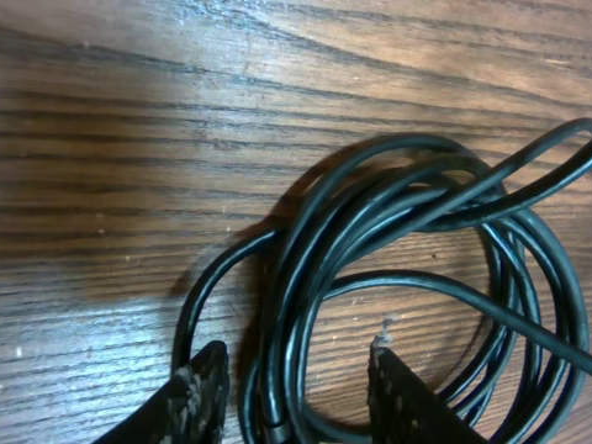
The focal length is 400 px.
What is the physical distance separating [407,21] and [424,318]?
0.10 meters

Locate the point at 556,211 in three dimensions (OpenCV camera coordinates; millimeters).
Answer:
(107, -4, 161)

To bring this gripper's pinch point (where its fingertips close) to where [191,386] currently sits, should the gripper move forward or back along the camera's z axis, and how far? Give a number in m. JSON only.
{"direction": "back", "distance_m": 0.026}

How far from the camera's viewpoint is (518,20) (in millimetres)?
128

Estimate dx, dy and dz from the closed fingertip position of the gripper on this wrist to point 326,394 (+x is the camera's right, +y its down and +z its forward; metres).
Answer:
(0.010, 0.027, 0.047)

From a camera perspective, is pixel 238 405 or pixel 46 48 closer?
pixel 46 48

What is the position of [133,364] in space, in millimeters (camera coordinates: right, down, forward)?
(-45, 40, 112)

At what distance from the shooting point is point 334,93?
0.11 meters

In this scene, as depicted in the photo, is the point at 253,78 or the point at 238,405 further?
the point at 238,405

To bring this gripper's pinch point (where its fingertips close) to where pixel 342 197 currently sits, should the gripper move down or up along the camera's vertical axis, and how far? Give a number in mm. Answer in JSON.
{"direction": "up", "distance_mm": 41}

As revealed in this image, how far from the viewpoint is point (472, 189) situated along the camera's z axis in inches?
4.46

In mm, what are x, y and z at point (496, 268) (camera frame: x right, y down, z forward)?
(77, 18, 151)

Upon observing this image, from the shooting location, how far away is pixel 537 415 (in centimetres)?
14.4

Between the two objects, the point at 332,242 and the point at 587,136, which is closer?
the point at 332,242

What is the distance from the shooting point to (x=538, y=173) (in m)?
0.15

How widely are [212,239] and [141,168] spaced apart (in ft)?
0.09

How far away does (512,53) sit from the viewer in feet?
0.43

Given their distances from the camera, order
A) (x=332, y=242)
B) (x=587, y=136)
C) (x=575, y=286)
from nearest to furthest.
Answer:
(x=332, y=242) < (x=575, y=286) < (x=587, y=136)

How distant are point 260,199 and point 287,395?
5.6 centimetres

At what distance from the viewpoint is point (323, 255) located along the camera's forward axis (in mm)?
109

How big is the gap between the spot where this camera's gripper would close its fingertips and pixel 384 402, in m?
0.02

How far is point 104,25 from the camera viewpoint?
0.09 metres

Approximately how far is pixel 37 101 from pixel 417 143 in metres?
0.10

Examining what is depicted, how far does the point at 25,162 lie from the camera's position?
0.09m

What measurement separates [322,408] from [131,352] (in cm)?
7.1

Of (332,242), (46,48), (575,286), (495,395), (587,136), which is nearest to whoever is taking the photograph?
(46,48)

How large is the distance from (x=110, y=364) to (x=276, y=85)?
3.44 inches
